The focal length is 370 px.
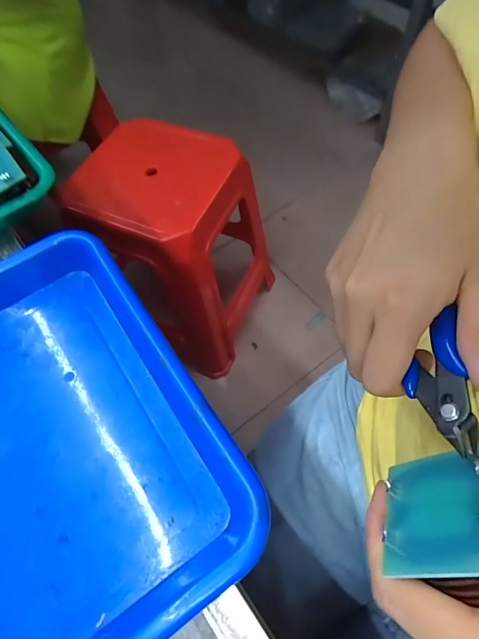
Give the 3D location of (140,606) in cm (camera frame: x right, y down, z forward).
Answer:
(-4.7, 13.7, 17.5)

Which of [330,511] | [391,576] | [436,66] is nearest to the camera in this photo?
[391,576]

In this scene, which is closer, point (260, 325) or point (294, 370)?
point (294, 370)

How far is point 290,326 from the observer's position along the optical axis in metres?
1.101

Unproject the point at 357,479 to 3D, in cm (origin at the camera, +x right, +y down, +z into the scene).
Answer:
(9.8, 13.3, 30.3)

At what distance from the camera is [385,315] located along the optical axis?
15.6 cm

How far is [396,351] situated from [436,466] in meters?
0.048

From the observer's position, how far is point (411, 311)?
0.152 metres

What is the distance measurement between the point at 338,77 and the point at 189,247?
158.2 centimetres

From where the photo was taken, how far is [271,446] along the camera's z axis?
0.391 meters

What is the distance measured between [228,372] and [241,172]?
52.5 cm

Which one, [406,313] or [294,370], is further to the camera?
[294,370]

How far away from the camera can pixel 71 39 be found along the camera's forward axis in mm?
1090

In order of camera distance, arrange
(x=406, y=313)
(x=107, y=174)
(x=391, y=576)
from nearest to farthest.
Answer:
(x=391, y=576) < (x=406, y=313) < (x=107, y=174)

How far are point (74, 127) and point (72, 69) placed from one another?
38.5 centimetres

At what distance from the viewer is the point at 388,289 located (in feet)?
0.508

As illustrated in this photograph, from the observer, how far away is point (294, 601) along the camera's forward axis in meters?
0.337

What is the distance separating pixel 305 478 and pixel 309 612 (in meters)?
0.127

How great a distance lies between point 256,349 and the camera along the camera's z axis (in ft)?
3.452

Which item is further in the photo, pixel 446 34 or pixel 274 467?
pixel 274 467

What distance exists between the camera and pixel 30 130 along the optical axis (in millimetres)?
872

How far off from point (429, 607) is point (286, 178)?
1714 mm

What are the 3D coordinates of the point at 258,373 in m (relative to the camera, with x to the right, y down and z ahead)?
(0.052, 0.148, 1.005)
